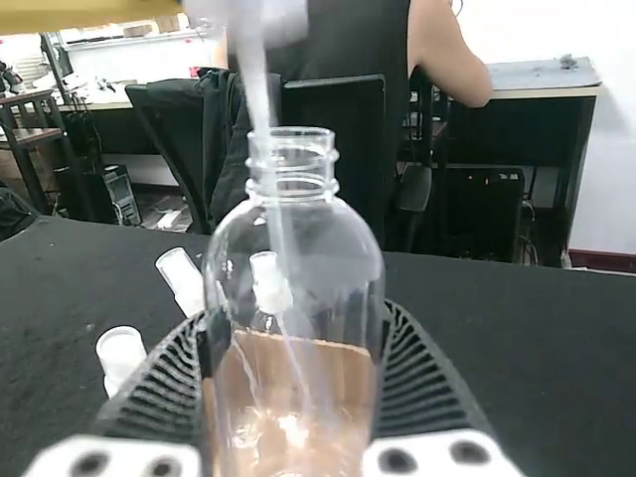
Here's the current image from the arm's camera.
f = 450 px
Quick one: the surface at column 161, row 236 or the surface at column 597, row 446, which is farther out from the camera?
surface at column 161, row 236

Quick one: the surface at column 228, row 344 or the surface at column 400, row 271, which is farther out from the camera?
surface at column 400, row 271

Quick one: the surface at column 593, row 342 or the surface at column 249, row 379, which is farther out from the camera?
surface at column 593, row 342

